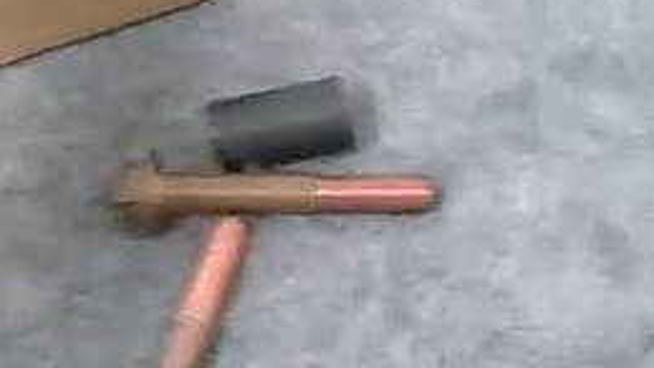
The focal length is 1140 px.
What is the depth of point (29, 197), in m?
0.294
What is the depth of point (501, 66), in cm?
28.6
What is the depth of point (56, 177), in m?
0.296
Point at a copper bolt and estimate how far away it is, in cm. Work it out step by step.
Position in the image: (152, 195)
Edge pixels: (114, 197), (435, 197)
Size in the image = 435 − 114 = 321 px
Actual size ≈ 7.5 cm
Distance = focal length × actual size ÷ size in the image = 1140 × 7.5 ÷ 321 = 26.6 cm
